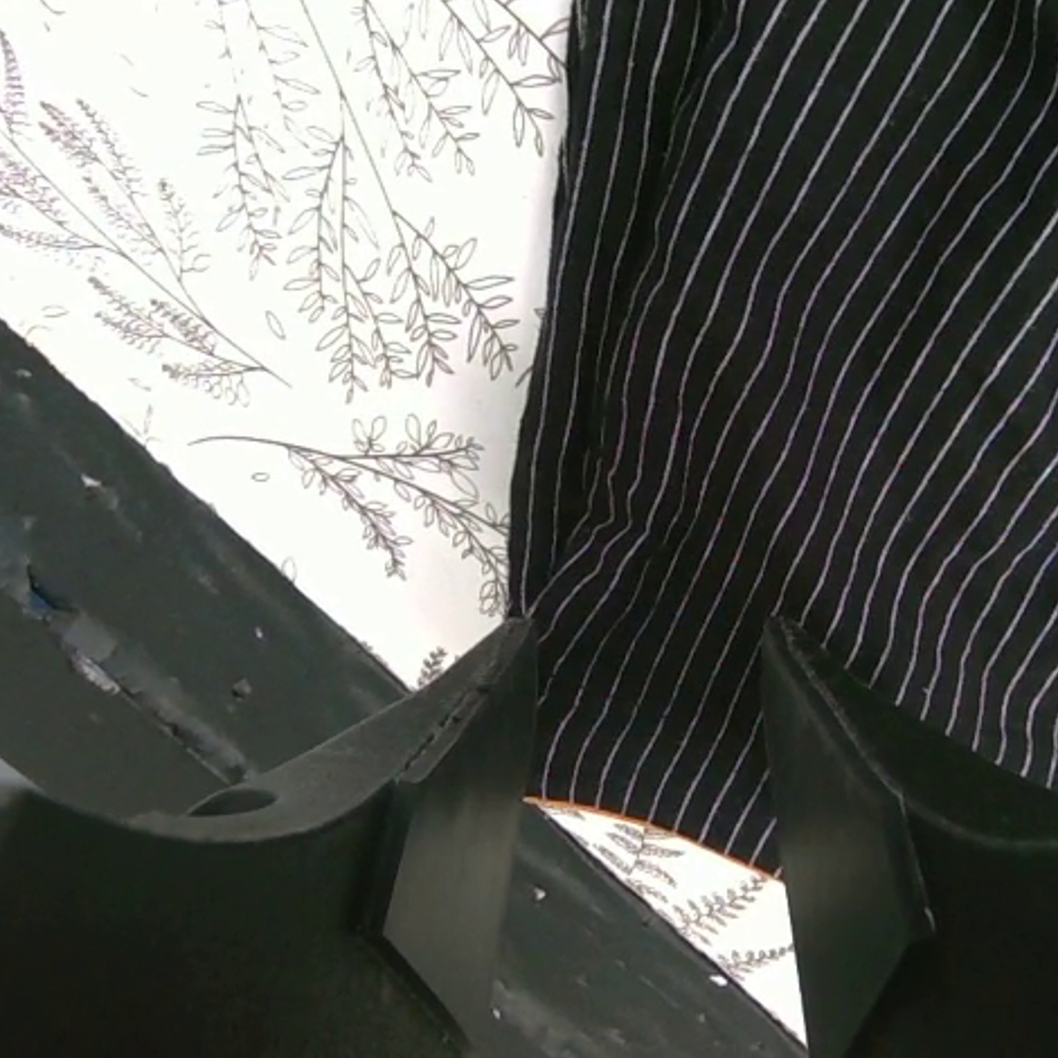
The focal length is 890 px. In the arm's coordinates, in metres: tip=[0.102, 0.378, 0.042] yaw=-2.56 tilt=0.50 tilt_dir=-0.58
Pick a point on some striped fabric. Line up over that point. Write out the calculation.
Striped fabric: at (957, 354)
Going straight down, the gripper lands at: (655, 624)
Error right in the picture ≈ 0.046 m
Error up in the picture ≈ 0.048 m
Picture right, in the arm's axes = (cos(yaw), sin(yaw)) = (cos(-2.56), sin(-2.56)) = (-0.836, -0.549)
Picture up, in the arm's axes = (-sin(yaw), cos(yaw)) = (0.549, -0.836)
Move = error right * picture right + error up * picture up = 0.046 * (-0.836, -0.549) + 0.048 * (0.549, -0.836) = (-0.012, -0.065) m
New position = tip + move = (0.102, 0.378) + (-0.012, -0.065) = (0.090, 0.313) m
Distance to move = sqrt((-0.012)^2 + (-0.065)^2) = 0.066 m
Already lined up (within 0.02 m)? 0.066 >= 0.02, so no
